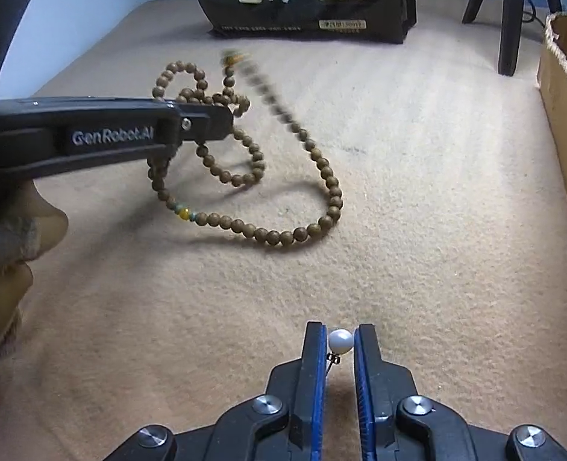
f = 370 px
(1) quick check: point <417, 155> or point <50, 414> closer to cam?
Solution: That would be point <50, 414>.
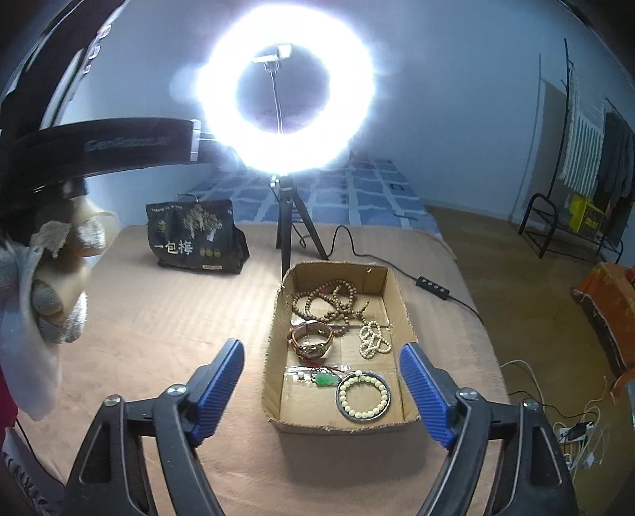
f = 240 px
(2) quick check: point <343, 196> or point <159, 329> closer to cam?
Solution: That would be point <159, 329>.
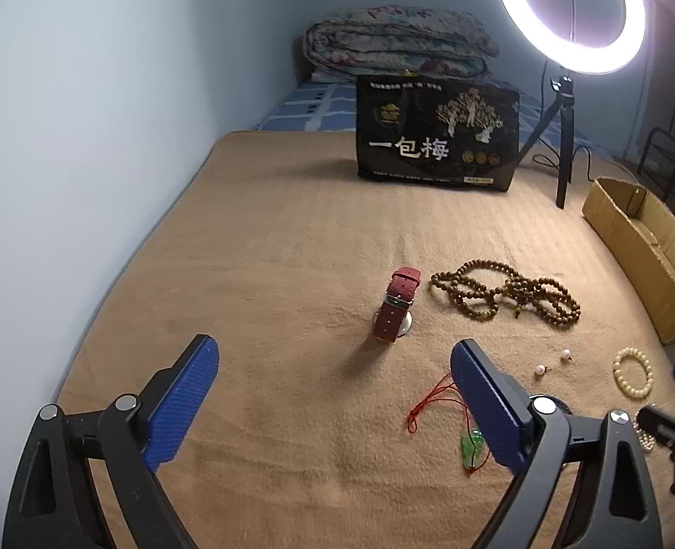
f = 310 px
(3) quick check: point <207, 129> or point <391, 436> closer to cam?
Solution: That would be point <391, 436>.
